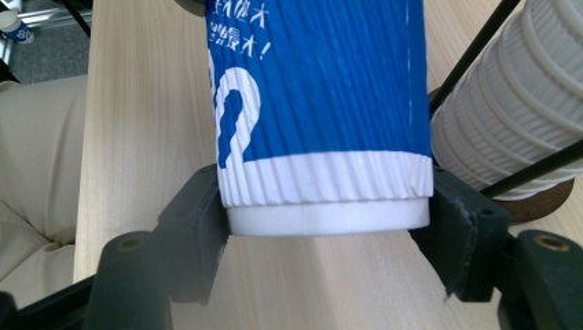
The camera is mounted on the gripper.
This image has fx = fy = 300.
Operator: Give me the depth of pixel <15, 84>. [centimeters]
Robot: 35.3
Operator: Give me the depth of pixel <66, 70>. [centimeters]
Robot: 115.0
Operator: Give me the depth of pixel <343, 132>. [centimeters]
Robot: 6.4
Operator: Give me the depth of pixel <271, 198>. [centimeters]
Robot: 6.7
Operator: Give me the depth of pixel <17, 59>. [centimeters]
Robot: 117.5
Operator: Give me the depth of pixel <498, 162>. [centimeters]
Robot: 15.4
